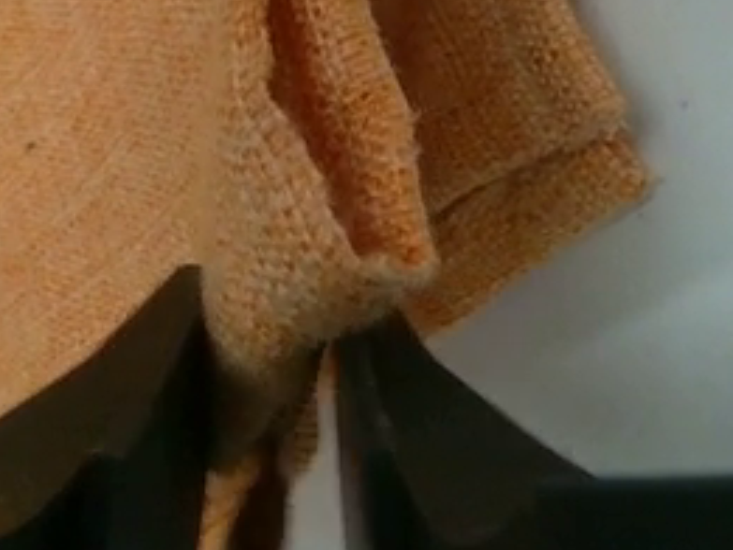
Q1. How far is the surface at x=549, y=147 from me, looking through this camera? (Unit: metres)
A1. 0.153 m

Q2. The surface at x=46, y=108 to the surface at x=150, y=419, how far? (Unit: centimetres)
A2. 13.5 cm

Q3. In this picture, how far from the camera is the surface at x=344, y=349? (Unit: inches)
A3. 4.6 in

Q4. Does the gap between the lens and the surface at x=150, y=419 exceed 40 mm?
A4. yes

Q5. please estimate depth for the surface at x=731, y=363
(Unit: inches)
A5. 6.2 in

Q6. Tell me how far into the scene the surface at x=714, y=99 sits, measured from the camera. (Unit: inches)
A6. 5.8 in

